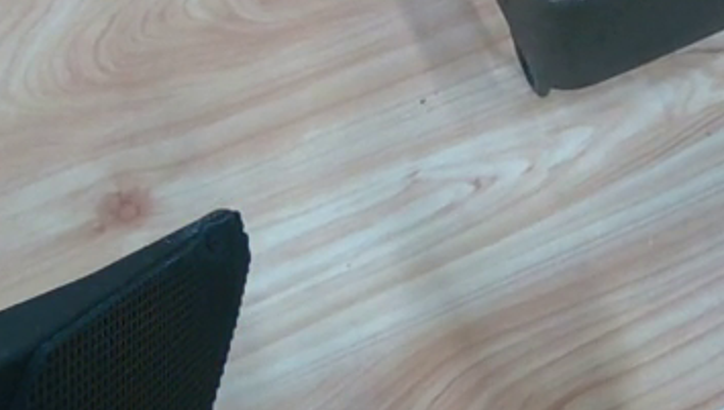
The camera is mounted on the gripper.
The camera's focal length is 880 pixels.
From where the picture was taken, point (331,119) is about 256 mm away.
The depth of point (600,139) is 237 mm.
Point (68,341) lies at roughly 98 mm from the camera.
The distance from the camera to point (272,376) is 244 mm.
Between point (68,341) and point (221,302), the distance is 46 mm.
Looking through the camera, point (176,190) is about 262 mm away.
